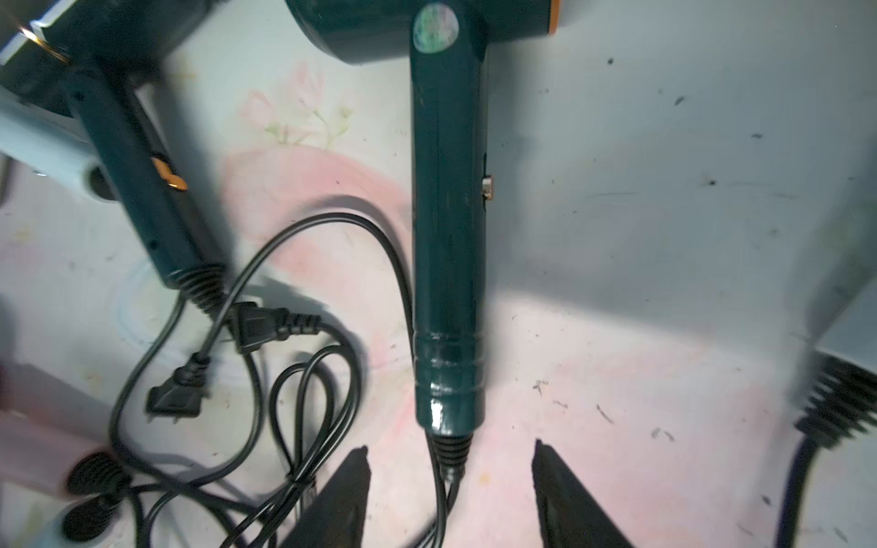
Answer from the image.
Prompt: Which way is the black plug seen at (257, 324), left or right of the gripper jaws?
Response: Looks like left.

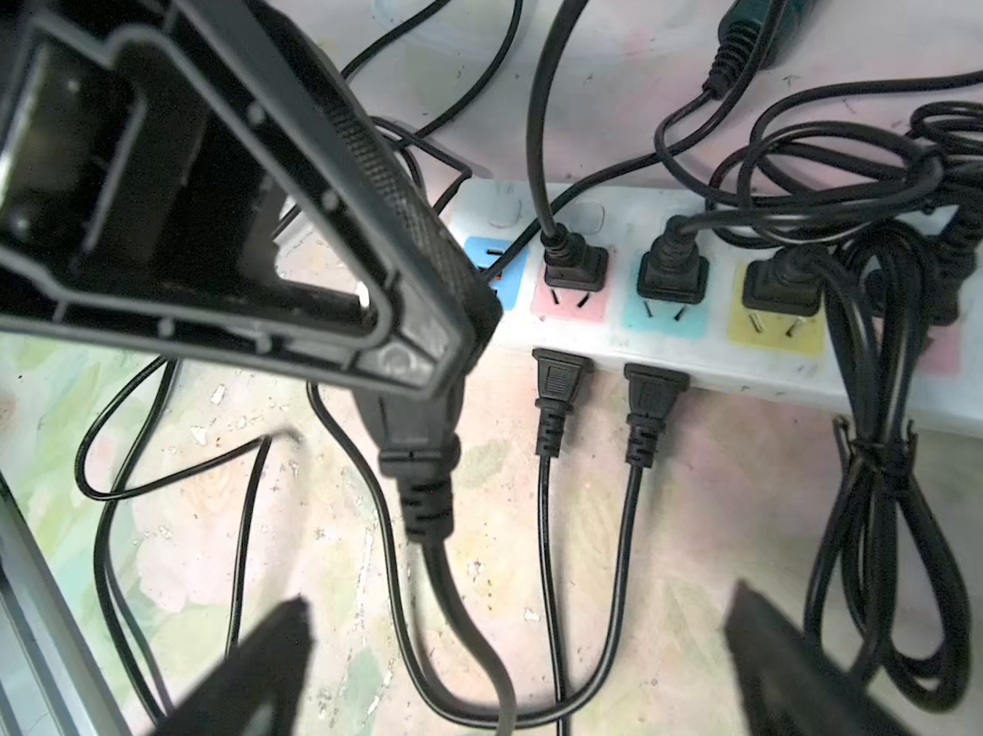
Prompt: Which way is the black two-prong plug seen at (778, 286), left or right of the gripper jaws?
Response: Looks like right.

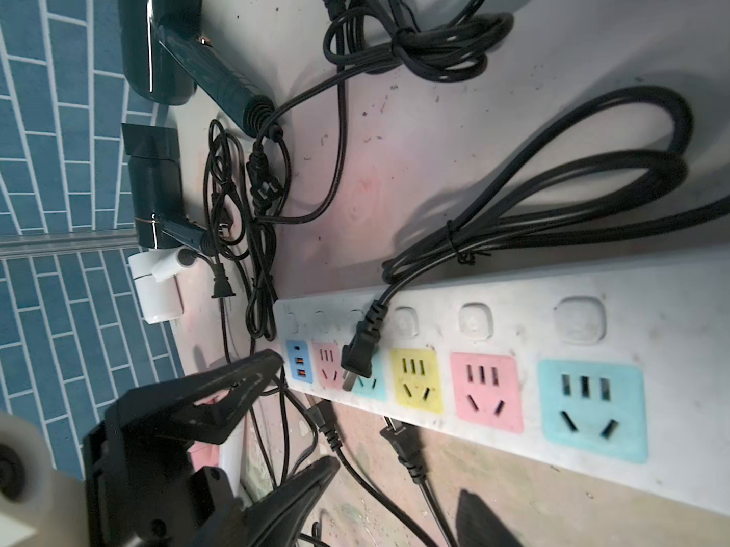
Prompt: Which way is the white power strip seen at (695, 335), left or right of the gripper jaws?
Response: Looks like right.

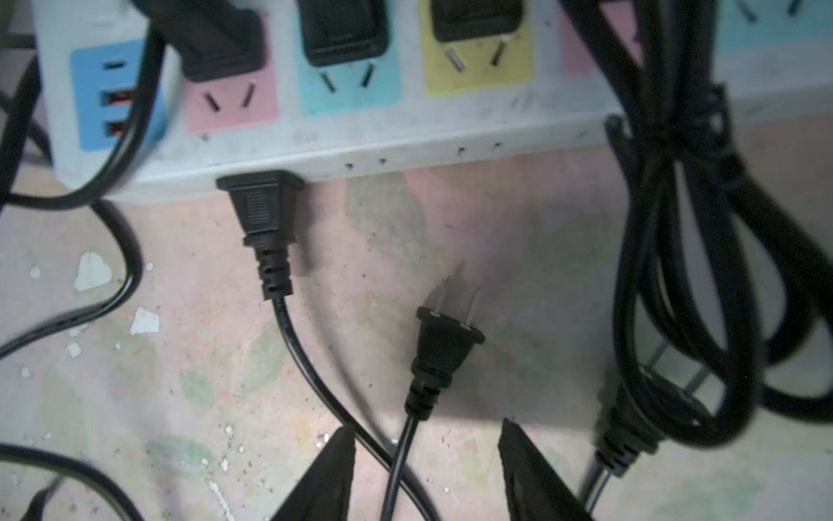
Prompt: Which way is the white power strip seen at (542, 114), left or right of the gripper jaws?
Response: Looks like right.

